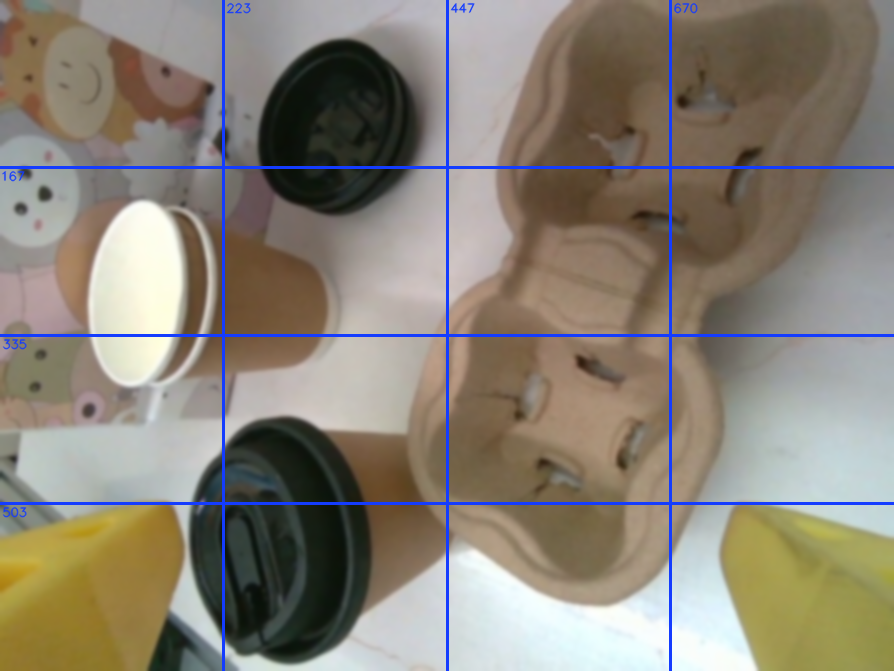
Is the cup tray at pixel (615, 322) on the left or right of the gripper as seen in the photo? Right
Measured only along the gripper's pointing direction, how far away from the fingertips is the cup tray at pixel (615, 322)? 9.3cm
